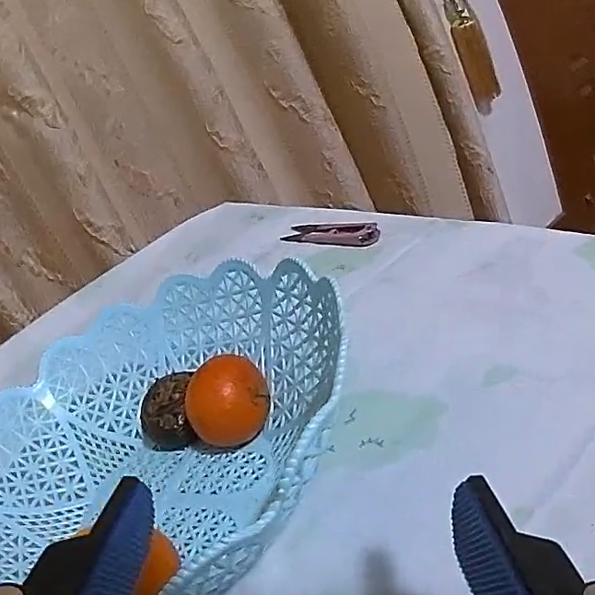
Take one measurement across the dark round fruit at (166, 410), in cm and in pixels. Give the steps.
Physical span ≈ 3.5 cm
Endpoints: (164, 376), (169, 449)
Apparent span = √((169 − 164)² + (449 − 376)²) = 73 px
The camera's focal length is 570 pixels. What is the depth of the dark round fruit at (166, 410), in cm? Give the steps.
Distance from the camera = focal length × physical span ÷ apparent span = 570 × 3.5 ÷ 73 = 27.3 cm
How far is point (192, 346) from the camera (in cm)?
29.5
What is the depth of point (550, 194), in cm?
138.6
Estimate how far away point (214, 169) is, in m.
0.811
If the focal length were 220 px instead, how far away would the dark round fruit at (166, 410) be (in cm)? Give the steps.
Distance from the camera = focal length × physical span ÷ apparent span = 220 × 3.5 ÷ 73 = 10.5 cm
